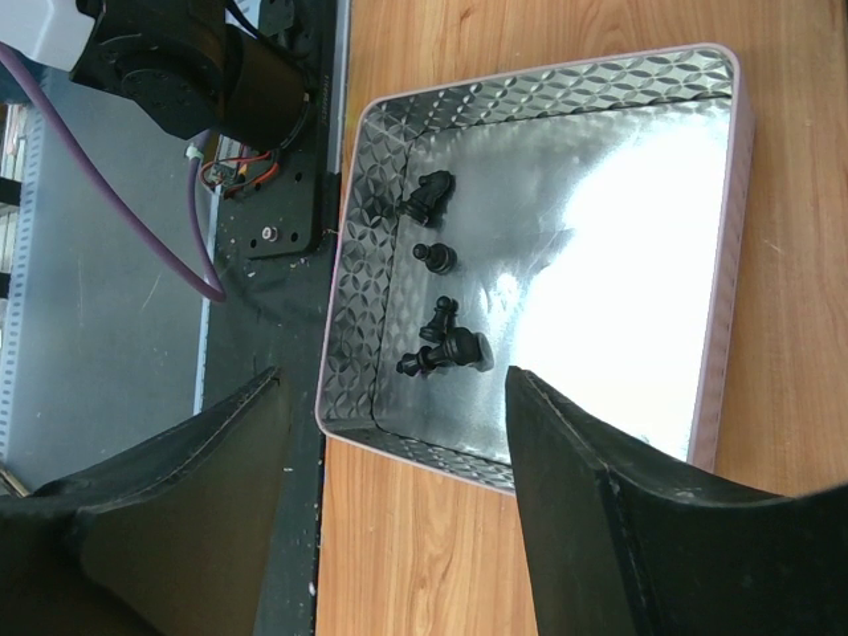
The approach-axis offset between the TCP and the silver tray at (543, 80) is 15.3 centimetres.
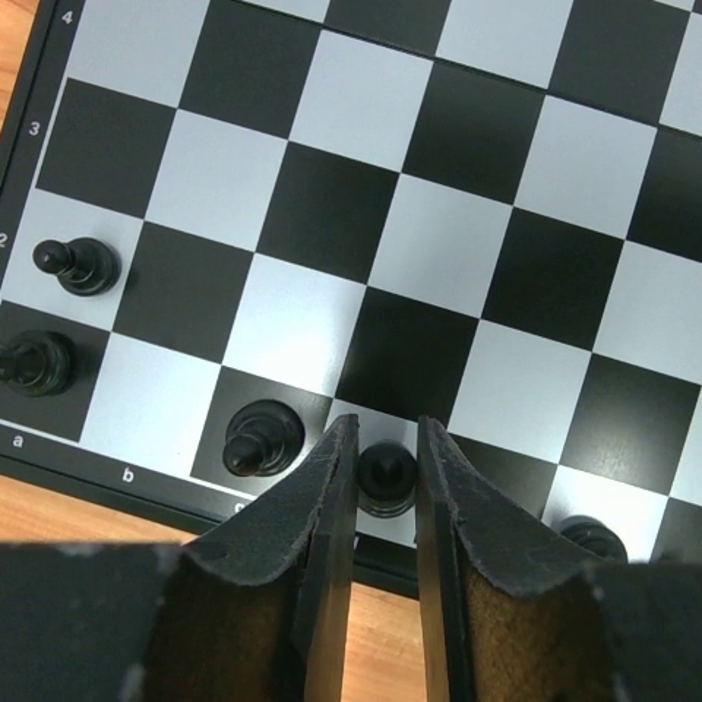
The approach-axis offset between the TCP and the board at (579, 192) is 6.1 centimetres.
